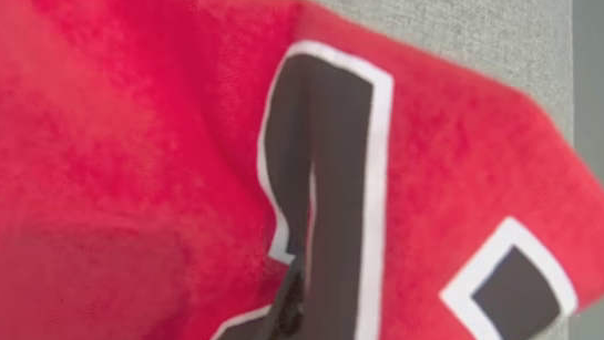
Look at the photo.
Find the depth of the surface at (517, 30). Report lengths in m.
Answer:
Roughly 0.228 m.
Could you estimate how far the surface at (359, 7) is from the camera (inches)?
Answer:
Somewhere near 7.9 in.
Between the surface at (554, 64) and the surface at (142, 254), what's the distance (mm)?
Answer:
Approximately 188 mm.
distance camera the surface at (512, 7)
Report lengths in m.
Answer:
Close to 0.230 m.
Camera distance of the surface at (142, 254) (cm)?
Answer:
Looks like 13.5 cm.
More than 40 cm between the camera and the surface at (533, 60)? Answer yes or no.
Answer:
No.
